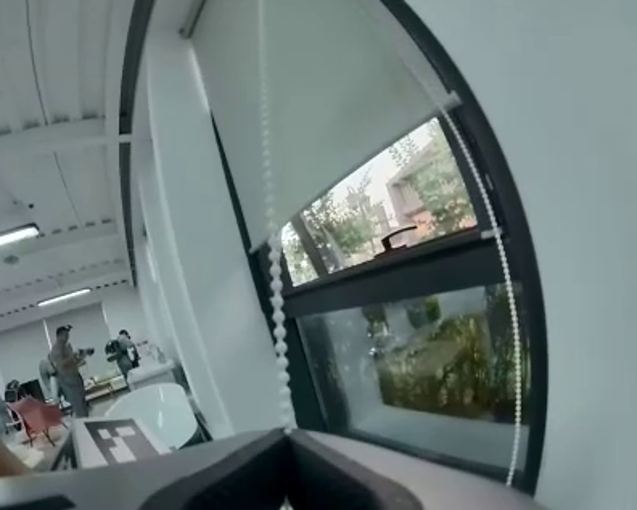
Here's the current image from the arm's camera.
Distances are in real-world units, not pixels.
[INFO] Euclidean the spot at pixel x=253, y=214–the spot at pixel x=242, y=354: 48.2 centimetres
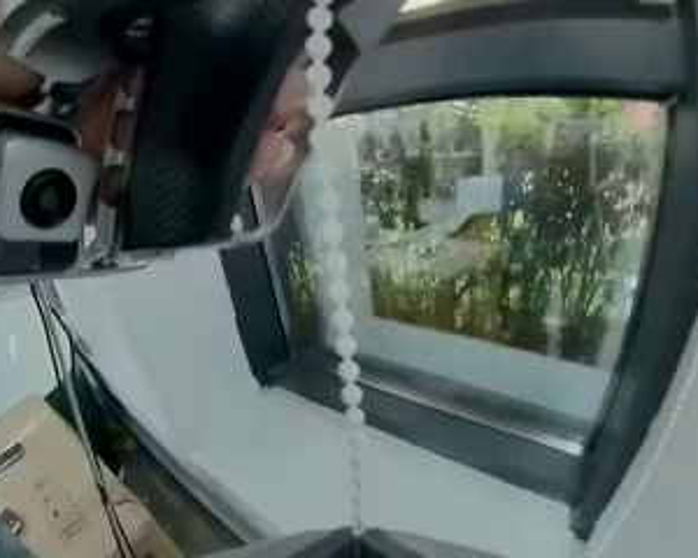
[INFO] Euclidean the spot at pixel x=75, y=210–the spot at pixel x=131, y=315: 58.4 centimetres
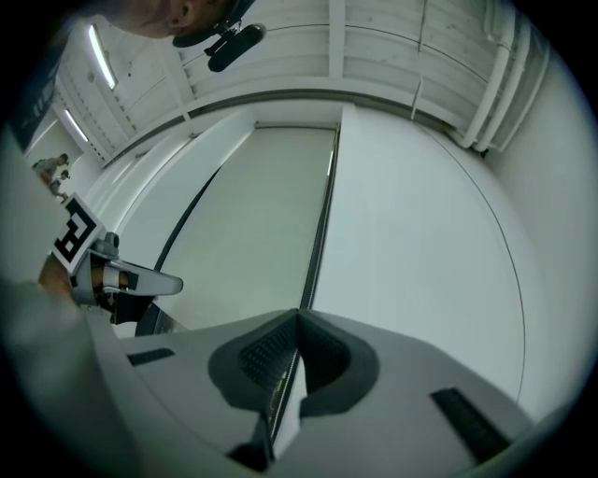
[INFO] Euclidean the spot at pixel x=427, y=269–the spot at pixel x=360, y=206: 20.3 centimetres
